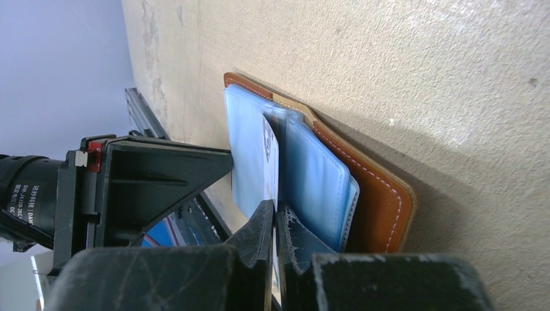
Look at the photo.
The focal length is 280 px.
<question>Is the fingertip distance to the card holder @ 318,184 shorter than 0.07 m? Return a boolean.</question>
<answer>True</answer>
